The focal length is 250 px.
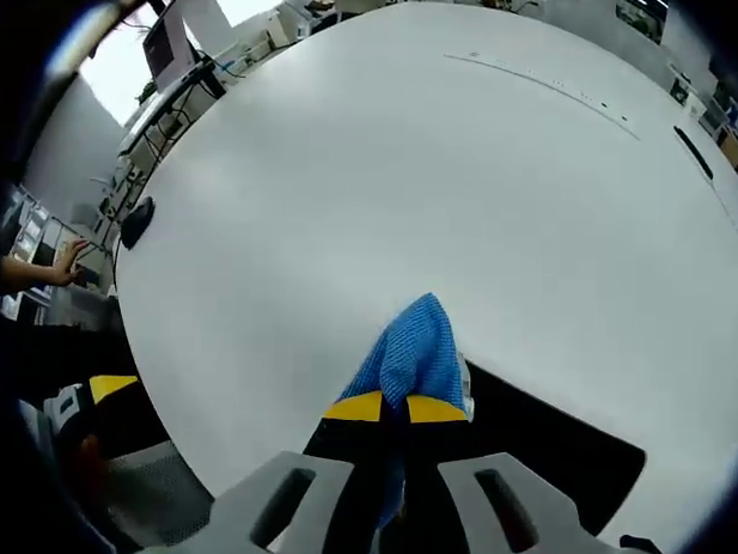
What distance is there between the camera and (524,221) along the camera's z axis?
0.518 ft

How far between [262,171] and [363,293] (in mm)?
182

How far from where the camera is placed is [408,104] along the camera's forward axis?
0.231 m

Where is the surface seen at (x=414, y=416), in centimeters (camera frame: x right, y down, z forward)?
(1.6, 5.0, 7.9)

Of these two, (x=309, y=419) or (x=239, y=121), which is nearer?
(x=309, y=419)

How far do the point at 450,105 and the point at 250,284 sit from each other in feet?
0.880

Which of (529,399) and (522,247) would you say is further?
(522,247)

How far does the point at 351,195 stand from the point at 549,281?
0.539 ft

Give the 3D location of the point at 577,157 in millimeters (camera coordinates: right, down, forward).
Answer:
(207, -122, 166)

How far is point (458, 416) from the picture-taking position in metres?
0.077

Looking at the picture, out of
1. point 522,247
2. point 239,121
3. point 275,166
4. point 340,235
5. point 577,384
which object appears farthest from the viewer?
point 239,121

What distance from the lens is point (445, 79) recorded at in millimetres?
242

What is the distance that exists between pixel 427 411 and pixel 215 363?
178 mm

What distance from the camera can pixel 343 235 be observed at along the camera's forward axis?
18.6 centimetres

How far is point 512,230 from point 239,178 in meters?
0.277

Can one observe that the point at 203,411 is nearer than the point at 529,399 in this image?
No

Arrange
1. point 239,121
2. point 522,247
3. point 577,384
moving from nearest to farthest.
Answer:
point 577,384
point 522,247
point 239,121

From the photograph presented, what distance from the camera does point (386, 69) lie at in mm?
275

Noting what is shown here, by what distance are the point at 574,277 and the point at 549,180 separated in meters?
0.090

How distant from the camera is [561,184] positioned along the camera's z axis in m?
0.160

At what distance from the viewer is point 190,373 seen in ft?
0.581

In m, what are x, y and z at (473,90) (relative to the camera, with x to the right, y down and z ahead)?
(0.123, -0.228, 0.225)

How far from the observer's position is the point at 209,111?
0.456 metres
